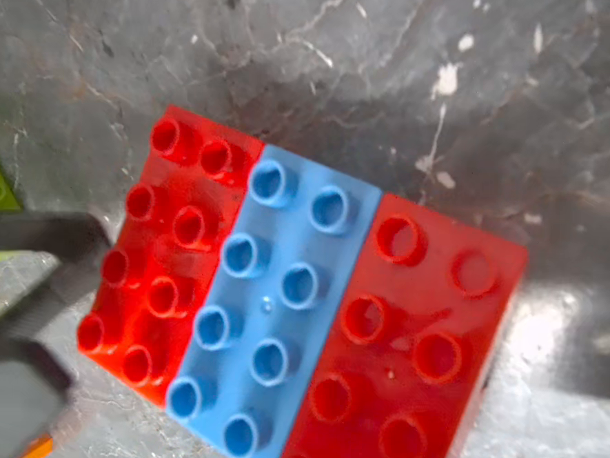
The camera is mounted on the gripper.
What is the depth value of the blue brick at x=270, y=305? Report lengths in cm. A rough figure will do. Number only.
10
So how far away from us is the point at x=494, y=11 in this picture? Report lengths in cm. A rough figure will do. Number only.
9
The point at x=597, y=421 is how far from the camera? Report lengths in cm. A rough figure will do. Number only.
10
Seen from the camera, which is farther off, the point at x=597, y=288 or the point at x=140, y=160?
point at x=140, y=160
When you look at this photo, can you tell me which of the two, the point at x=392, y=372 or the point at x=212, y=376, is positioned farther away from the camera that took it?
point at x=212, y=376
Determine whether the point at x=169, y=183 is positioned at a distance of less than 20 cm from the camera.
Yes.
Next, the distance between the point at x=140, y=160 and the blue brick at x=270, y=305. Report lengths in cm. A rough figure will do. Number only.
9
